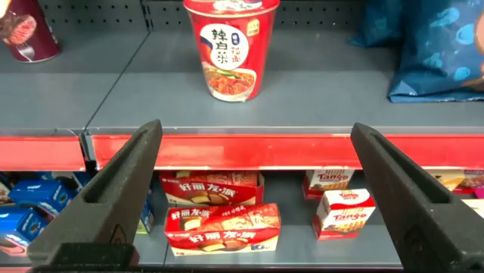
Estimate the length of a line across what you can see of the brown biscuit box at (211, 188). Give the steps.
Physical size ≈ 24.9 cm
Endpoints: (163, 188), (263, 188)
Apparent size = 263 − 163 = 100 px
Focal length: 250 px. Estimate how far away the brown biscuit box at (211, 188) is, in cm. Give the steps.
Depth = focal length × physical size ÷ apparent size = 250 × 24.9 ÷ 100 = 62.2 cm
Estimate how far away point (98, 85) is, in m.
0.34
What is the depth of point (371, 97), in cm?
32.0
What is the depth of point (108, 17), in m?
0.47
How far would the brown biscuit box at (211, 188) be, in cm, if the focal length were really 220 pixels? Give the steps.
Depth = focal length × physical size ÷ apparent size = 220 × 24.9 ÷ 100 = 54.8 cm
